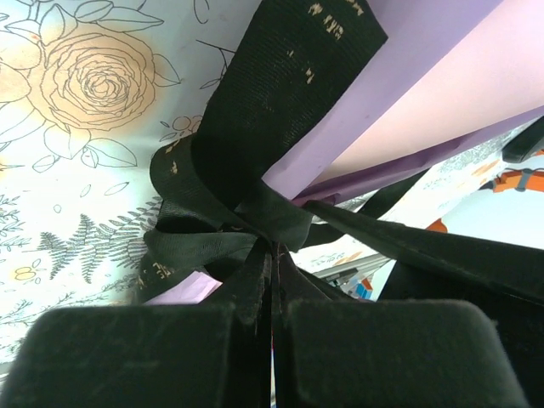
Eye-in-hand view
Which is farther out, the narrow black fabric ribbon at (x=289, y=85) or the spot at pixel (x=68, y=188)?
The spot at pixel (x=68, y=188) sits farther back.
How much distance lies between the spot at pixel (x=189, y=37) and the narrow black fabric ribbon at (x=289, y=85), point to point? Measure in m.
I get 0.039m.
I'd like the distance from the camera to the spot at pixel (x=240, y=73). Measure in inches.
Its depth is about 4.4in.
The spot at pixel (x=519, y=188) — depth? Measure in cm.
That's 68.0cm.
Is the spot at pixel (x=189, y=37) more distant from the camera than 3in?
yep
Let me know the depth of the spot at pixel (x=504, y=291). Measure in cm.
The spot at pixel (x=504, y=291) sits about 13.3cm away.
